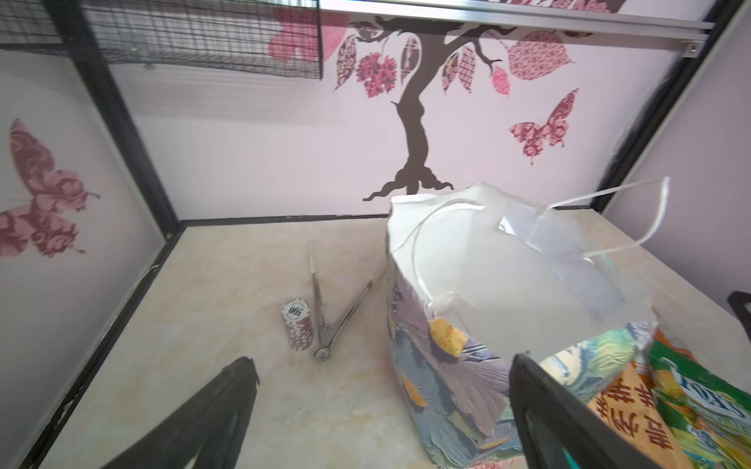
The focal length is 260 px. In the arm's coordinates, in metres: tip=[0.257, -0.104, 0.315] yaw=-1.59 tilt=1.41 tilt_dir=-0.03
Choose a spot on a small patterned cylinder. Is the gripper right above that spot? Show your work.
Small patterned cylinder: pixel (296, 324)
Going straight down, the gripper lands: below the image
Gap right in the image ≈ -0.100 m
Gap up in the image ≈ 0.175 m
Image right, in the arm's axes = (cos(yaw), sin(yaw)) = (cos(-1.59), sin(-1.59)) = (-0.019, -1.000)
Image up, in the arm's axes = (-sin(yaw), cos(yaw)) = (1.000, -0.019)
Move = gap right × image right + gap up × image up = -0.100 × (-0.019, -1.000) + 0.175 × (1.000, -0.019) = (0.177, 0.097) m
Target = tip + move = (0.257, -0.104) + (0.177, 0.097) = (0.434, -0.007) m
Distance to move = √(0.177² + 0.097²) = 0.202 m
Lined up (within 0.02 m)? 0.202 ≥ 0.02, so no
